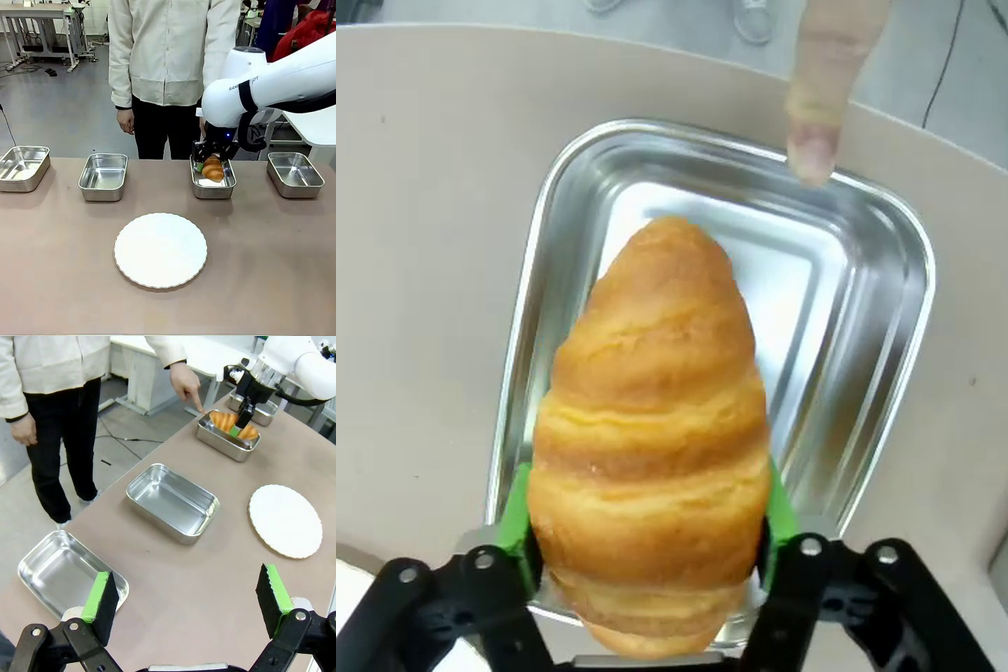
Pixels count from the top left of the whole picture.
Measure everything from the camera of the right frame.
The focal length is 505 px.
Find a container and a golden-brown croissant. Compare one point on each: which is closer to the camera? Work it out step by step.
Container: at (873, 351), depth ≈ 16.8 cm
Golden-brown croissant: at (651, 448), depth ≈ 10.2 cm
Compare the depths: 10.2 < 16.8
Closer: golden-brown croissant
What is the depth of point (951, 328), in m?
0.192
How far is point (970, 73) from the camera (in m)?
0.873
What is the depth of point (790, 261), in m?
0.192
